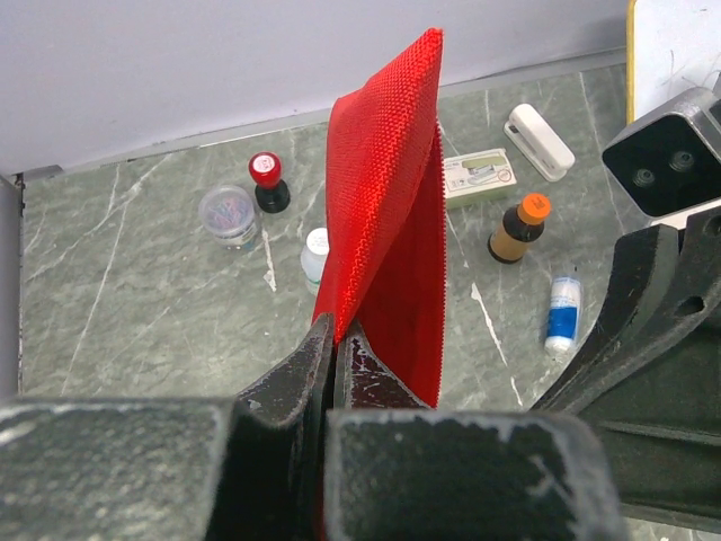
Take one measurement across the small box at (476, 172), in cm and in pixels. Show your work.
Real size ≈ 5.8 cm
Endpoints: (472, 153), (482, 199)
Size in the image = √((482 - 472)² + (199 - 153)²) = 47 px
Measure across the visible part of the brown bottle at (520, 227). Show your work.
Real size ≈ 4.1 cm
Endpoints: (505, 214), (534, 240)
Size in the image = √((534 - 505)² + (240 - 214)²) = 39 px
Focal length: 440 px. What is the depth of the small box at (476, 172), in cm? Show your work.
Depth = focal length · real size / size in the image = 440 · 5.8 / 47 = 54.3 cm
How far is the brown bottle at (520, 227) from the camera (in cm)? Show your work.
Depth = focal length · real size / size in the image = 440 · 4.1 / 39 = 46.3 cm
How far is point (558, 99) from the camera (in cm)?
62.5
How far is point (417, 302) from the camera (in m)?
0.164
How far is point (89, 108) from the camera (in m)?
0.515
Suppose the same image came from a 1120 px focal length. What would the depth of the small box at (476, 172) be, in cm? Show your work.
Depth = focal length · real size / size in the image = 1120 · 5.8 / 47 = 138.2 cm
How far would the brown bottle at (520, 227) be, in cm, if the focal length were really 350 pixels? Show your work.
Depth = focal length · real size / size in the image = 350 · 4.1 / 39 = 36.8 cm
